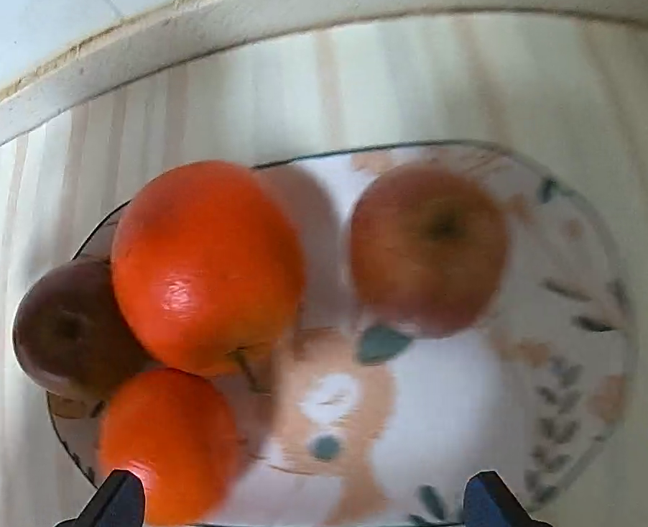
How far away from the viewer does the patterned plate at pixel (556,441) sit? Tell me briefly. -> Roughly 15.1 cm from the viewpoint.
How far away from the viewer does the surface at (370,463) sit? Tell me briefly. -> Roughly 17.1 cm from the viewpoint.
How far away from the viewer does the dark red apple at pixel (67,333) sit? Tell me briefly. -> Roughly 15.6 cm from the viewpoint.
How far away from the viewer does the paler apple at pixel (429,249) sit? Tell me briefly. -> Roughly 13.5 cm from the viewpoint.
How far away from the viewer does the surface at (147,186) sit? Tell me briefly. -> Roughly 15.7 cm from the viewpoint.
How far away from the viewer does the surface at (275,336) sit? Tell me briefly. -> Roughly 15.3 cm from the viewpoint.
